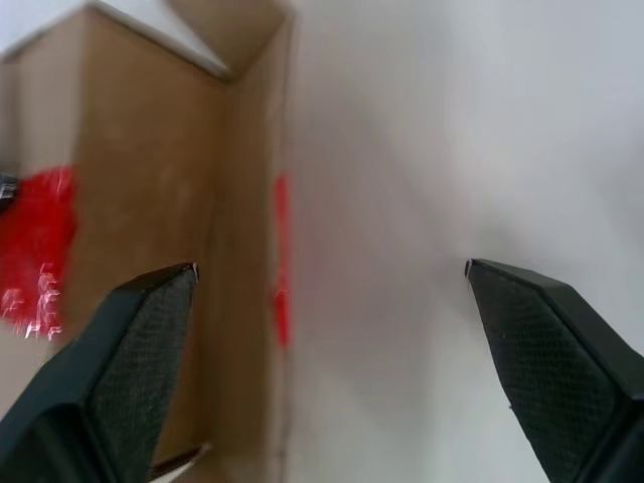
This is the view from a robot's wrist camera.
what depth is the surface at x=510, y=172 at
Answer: It's about 4.2 in away.
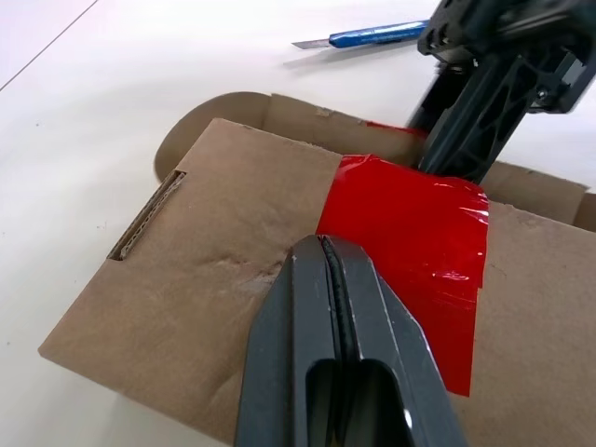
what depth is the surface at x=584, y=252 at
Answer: It's about 4.1 in away.
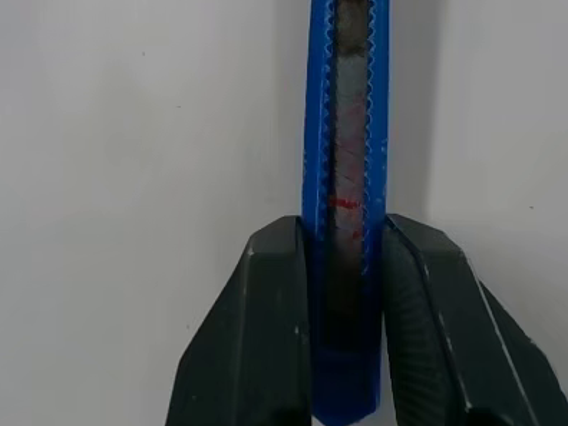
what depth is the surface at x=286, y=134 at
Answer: It's about 3.9 in away.
